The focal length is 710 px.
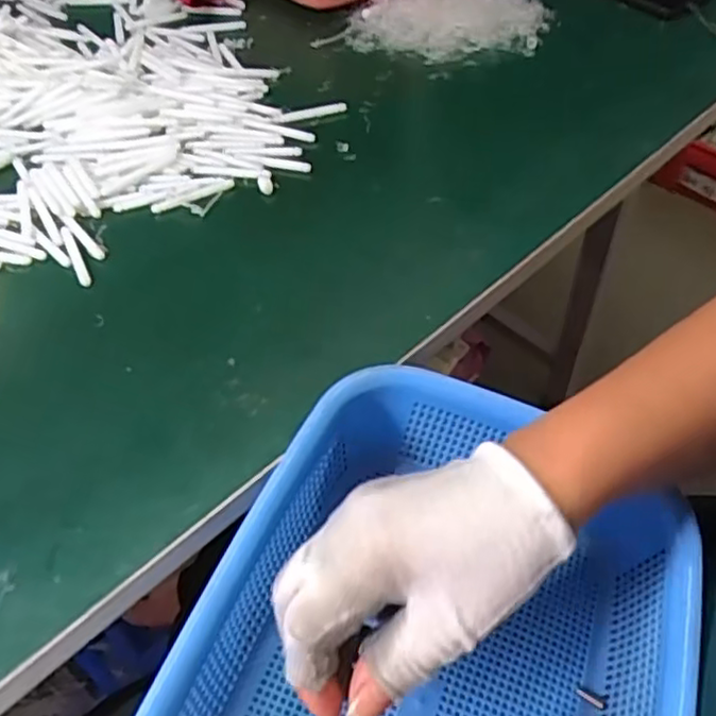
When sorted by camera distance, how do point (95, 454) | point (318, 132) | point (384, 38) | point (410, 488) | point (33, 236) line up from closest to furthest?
1. point (410, 488)
2. point (95, 454)
3. point (33, 236)
4. point (318, 132)
5. point (384, 38)

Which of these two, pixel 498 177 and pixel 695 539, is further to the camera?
pixel 498 177

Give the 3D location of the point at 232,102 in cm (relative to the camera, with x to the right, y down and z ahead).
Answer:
(-9.8, -20.0, 55.5)

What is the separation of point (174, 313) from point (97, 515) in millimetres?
133

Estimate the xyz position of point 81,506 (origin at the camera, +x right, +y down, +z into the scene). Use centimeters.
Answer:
(-13.6, 7.3, 36.1)

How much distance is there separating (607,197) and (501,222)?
75 mm

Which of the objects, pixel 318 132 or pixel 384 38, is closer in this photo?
pixel 318 132

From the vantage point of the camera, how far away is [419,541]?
268 millimetres

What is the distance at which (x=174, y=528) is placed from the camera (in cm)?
34.8

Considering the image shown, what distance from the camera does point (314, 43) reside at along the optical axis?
61.2cm

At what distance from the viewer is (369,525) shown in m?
0.273

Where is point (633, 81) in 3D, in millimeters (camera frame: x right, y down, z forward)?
(226, -227, 562)

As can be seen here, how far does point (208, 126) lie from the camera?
536mm

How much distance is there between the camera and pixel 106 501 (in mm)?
361

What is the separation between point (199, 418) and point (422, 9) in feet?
1.404

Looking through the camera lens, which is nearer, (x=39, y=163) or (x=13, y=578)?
(x=13, y=578)

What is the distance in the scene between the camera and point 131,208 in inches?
19.46

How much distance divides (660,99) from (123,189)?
0.414 m

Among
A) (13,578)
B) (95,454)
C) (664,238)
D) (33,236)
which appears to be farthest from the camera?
(664,238)

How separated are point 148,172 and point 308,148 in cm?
11.6

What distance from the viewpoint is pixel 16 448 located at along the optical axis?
0.387 m

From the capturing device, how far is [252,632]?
0.361m

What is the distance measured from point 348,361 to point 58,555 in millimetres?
173
